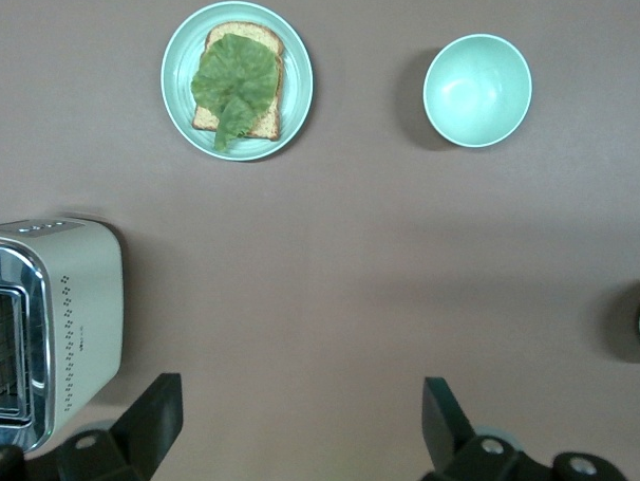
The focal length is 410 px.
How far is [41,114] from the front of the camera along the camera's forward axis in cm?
57.3

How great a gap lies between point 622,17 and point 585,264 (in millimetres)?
337

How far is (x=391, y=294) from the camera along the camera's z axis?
60.4cm

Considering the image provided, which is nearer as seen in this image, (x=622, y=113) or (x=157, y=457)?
(x=157, y=457)

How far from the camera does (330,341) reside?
0.619 m

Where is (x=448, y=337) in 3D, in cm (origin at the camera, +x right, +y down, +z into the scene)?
(19.4, 14.7, 61.3)

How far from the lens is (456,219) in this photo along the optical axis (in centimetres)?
58.4

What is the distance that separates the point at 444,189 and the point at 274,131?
250mm

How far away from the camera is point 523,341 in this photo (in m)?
0.611

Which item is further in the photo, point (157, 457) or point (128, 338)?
point (128, 338)

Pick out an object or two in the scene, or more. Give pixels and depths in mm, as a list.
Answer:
- paler mint bowl (477,89): 544 mm

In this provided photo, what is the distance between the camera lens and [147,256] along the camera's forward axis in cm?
60.5

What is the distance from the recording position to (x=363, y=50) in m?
0.551

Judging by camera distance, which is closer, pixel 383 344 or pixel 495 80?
pixel 495 80

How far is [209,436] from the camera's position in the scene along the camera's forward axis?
0.650 meters

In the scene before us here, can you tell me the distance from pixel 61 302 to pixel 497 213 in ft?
1.860

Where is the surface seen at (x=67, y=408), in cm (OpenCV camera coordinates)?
(-30.2, 20.1, 48.9)

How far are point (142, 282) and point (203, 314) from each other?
102 mm
